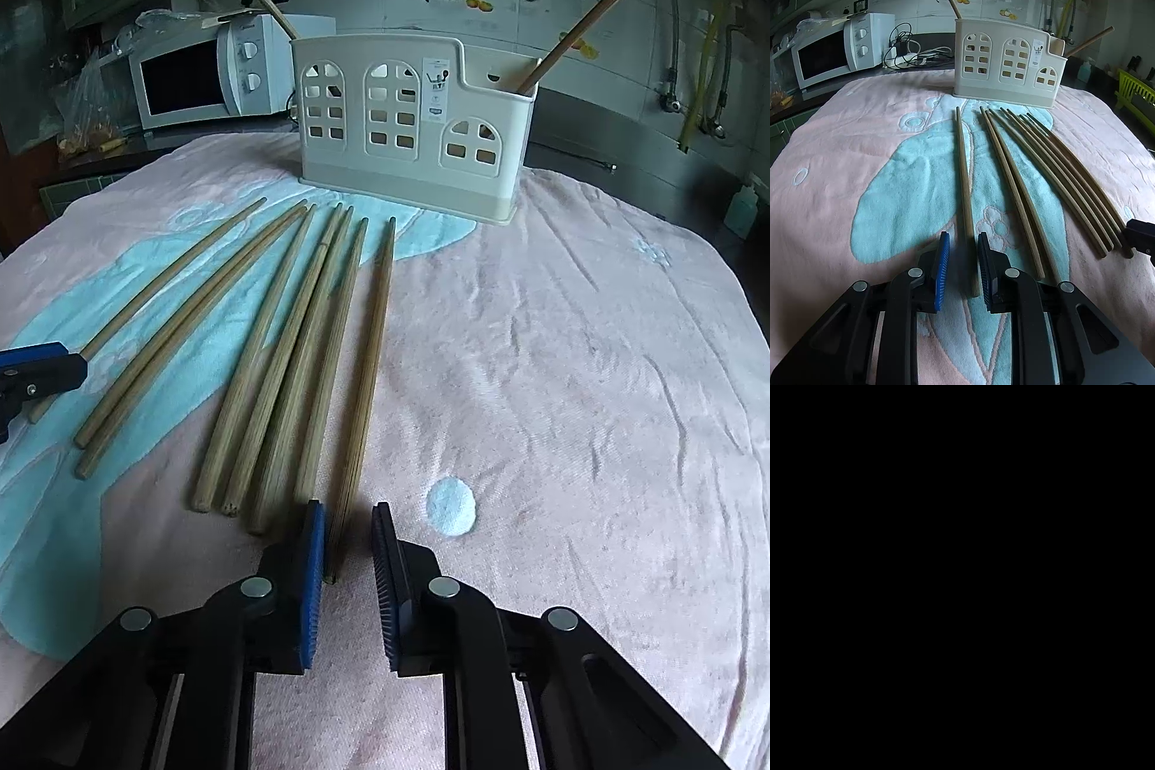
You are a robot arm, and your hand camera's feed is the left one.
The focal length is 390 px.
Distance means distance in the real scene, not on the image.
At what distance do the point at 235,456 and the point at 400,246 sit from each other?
17.0cm

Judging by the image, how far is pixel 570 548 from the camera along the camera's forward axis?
12.1 cm

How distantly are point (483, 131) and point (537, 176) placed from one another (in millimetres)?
194

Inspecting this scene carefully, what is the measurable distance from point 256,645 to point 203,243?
0.256 m

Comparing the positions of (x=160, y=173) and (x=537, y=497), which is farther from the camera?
(x=160, y=173)

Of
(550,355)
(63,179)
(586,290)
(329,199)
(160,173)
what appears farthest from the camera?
(63,179)

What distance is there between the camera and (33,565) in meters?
0.096

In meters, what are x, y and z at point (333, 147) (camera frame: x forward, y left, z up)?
(0.288, 0.039, 0.204)

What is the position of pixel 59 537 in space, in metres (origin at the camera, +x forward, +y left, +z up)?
(0.106, 0.128, -0.059)

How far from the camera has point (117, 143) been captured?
67.6cm

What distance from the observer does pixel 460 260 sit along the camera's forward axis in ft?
0.772

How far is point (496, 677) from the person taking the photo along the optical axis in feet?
0.163

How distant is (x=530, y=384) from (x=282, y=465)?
0.369 feet

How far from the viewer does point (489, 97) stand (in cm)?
21.0

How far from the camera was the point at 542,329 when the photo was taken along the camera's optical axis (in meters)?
0.195

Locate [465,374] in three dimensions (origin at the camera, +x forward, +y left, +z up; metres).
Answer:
(0.169, -0.035, 0.005)

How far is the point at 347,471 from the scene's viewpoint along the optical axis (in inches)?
5.31

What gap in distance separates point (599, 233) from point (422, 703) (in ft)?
1.186

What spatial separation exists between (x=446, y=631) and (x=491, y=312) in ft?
0.546

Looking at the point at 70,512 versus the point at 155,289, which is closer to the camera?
the point at 70,512

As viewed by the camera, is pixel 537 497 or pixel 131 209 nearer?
pixel 537 497

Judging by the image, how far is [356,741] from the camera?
0.077 m

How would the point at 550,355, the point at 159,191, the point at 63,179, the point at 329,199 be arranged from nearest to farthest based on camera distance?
the point at 550,355 → the point at 329,199 → the point at 159,191 → the point at 63,179
